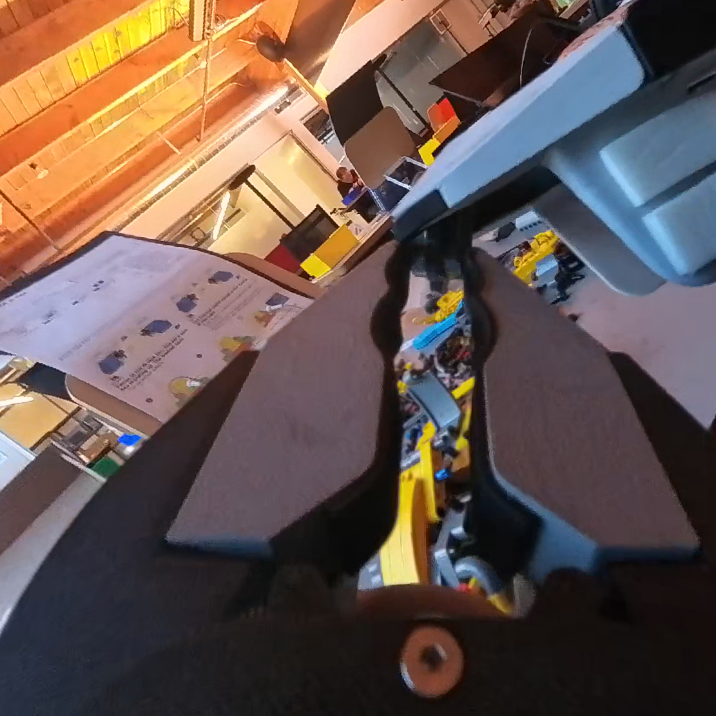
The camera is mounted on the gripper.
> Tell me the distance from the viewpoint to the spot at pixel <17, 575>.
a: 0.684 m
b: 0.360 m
a
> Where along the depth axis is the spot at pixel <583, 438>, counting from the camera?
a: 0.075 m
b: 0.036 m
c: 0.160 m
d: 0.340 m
a
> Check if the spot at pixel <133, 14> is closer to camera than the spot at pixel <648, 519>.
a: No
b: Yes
a
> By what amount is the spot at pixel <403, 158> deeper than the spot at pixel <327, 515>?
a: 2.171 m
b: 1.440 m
a
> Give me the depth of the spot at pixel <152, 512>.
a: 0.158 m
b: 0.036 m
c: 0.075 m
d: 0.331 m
c
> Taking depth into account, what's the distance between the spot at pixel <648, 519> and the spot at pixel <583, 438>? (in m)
0.014 m
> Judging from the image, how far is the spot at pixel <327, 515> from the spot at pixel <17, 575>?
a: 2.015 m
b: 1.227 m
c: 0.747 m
c
